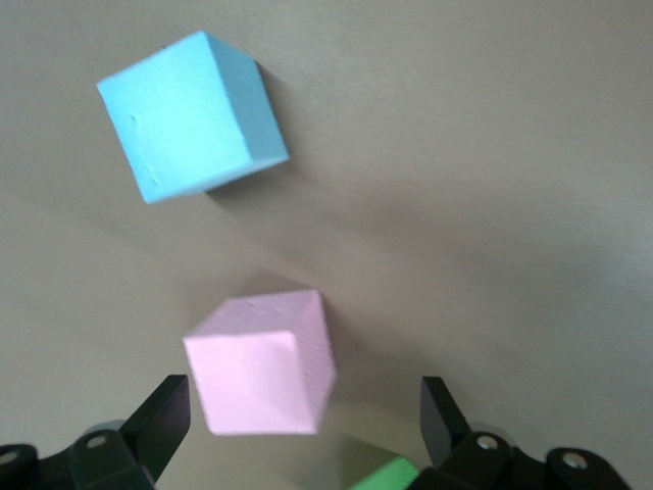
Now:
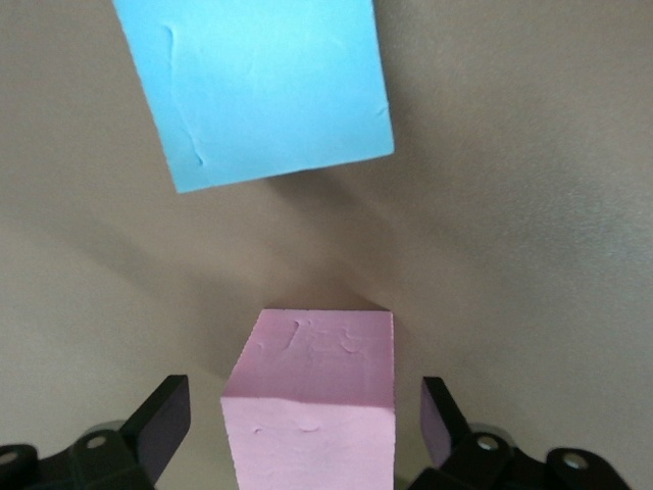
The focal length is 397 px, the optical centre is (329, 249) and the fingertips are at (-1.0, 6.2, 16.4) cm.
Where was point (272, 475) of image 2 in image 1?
[228, 402]
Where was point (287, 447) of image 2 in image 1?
[234, 377]
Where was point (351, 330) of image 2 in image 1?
[284, 301]
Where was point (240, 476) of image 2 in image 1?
[207, 407]
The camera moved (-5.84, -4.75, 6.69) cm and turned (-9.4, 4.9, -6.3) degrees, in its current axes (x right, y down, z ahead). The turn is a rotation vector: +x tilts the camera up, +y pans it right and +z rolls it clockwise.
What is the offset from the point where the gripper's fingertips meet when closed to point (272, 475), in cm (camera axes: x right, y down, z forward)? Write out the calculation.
In image 1: (228, 402)
Lens distortion: small
Corrected for the turn = (228, 402) rotated by (9.4, -4.9, 6.3) degrees = (184, 321)
Parallax in y = 321 - 475 = -154 px
Pixels from centre = 321 - 249 = 72 px
Depth = (focal length * move down - pixels from centre * move ahead) / parallax = (397 * (-4.75) - 72 * 6.69) / (-154) = (-1885.75 - 481.68) / (-154) = -2367.43 / (-154) = 15.4 cm
Right of the camera = (x - centre x) * depth / focal length = (272 - 329) * 15.4 / 397 = -2.2 cm
Down from the camera = (y - centre y) * depth / focal length = (475 - 249) * 15.4 / 397 = 8.8 cm
From the fingertips = (right, down, depth) - fingertips = (-2.2, 8.8, 15.4) - (-1.0, 6.2, 16.4) = (-1.2, 2.6, -1.0) cm
Between the fingers? no
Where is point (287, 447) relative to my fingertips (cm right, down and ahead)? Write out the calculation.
In image 1: (234, 377)
Lens distortion: small
Corrected for the turn = (234, 377) rotated by (9.4, -4.9, 6.3) degrees = (192, 298)
Parallax in y = 298 - 447 = -149 px
Pixels from centre = 298 - 249 = 49 px
Depth = (focal length * move down - pixels from centre * move ahead) / parallax = (397 * (-4.75) - 49 * 6.69) / (-149) = (-1885.75 - 327.81) / (-149) = -2213.56 / (-149) = 14.9 cm
Right of the camera = (x - centre x) * depth / focal length = (287 - 329) * 14.9 / 397 = -1.6 cm
Down from the camera = (y - centre y) * depth / focal length = (447 - 249) * 14.9 / 397 = 7.4 cm
From the fingertips = (right, down, depth) - fingertips = (-1.6, 7.4, 14.9) - (-1.0, 6.2, 16.4) = (-0.6, 1.2, -1.5) cm
Between the fingers? maybe
